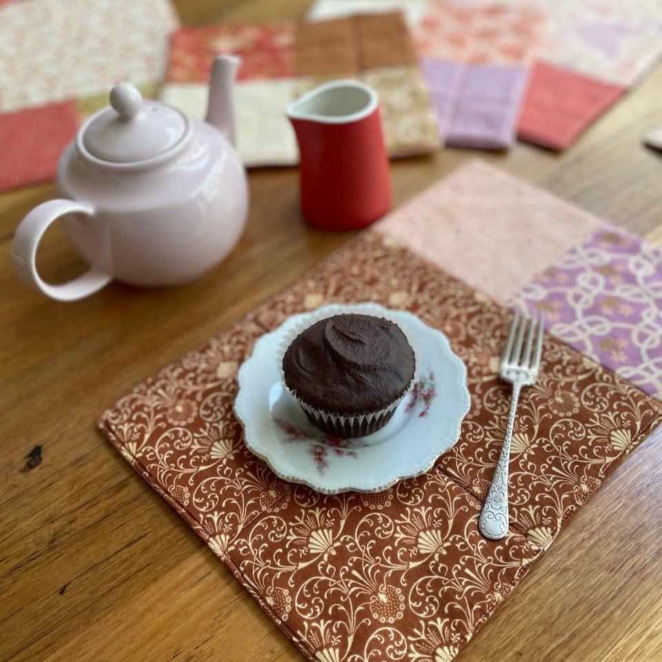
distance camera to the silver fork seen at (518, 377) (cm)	68.8
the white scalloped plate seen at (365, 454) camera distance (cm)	64.6
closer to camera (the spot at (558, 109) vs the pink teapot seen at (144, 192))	pink teapot seen at (144, 192)
